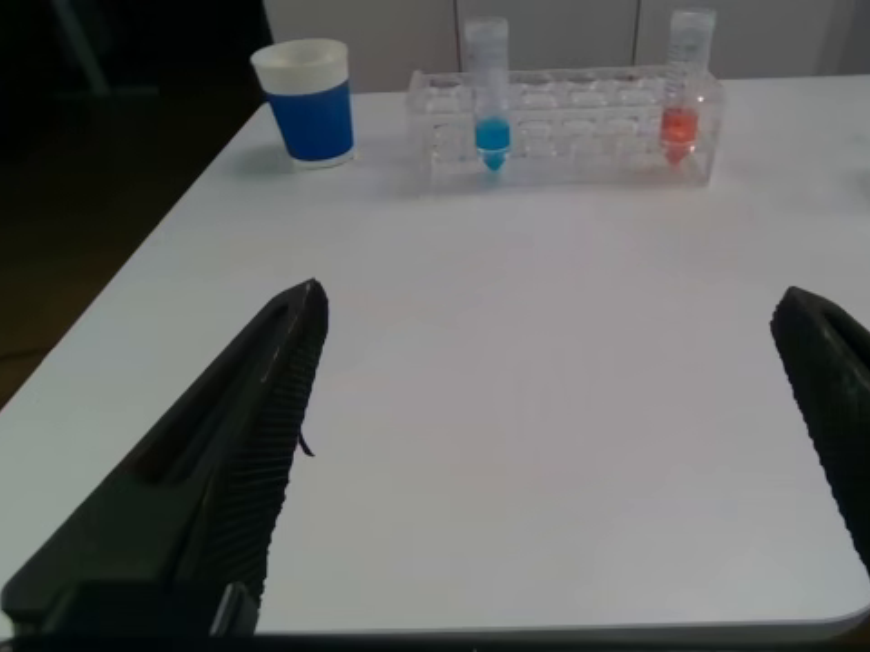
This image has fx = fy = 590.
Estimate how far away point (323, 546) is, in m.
0.246
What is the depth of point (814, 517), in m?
0.247
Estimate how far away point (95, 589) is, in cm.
5.7
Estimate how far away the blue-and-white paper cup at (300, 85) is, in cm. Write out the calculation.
Physical size ≈ 10.7 cm
Endpoints: (298, 41), (306, 168)
Apparent size = √((306 - 298)² + (168 - 41)²) = 127 px
Distance = focal length · physical size / apparent size = 590 · 10.7 / 127 = 49.7 cm
